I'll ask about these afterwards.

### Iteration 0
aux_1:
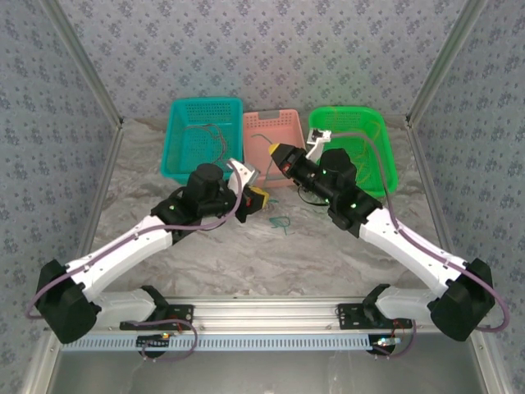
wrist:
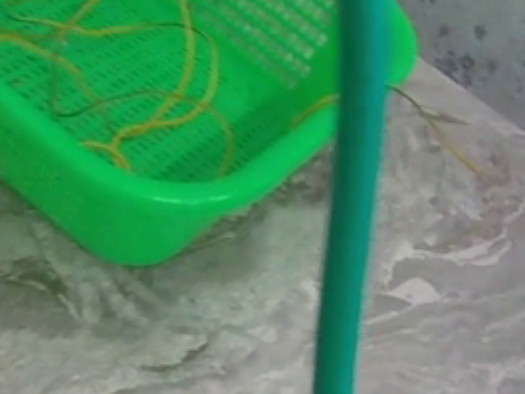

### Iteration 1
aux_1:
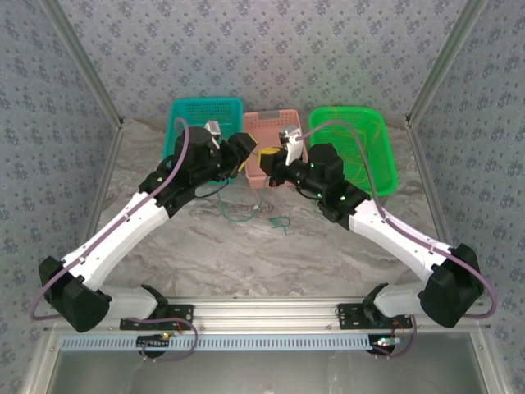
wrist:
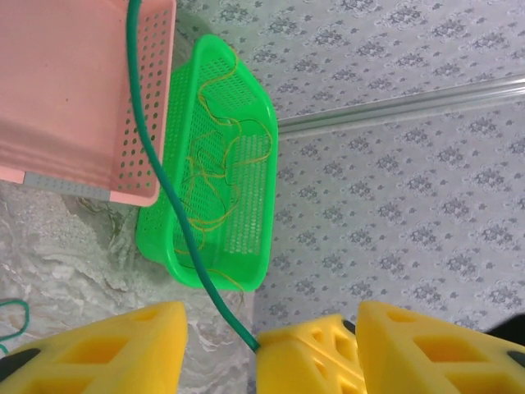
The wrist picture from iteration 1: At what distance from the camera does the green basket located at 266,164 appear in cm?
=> 63.6
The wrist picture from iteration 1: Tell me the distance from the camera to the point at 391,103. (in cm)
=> 75.3
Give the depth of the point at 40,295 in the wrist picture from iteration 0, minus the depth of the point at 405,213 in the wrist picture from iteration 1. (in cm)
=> -31.3
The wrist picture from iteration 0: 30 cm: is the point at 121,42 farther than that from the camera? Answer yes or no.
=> Yes.
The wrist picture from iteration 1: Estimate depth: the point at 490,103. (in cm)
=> 68.0
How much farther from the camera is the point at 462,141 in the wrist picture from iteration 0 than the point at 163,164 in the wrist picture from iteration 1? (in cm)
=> 18.8
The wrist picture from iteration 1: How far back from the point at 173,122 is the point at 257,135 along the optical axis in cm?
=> 23.6
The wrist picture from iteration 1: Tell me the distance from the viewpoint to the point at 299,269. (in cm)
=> 77.7
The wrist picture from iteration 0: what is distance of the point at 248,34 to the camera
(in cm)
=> 54.6
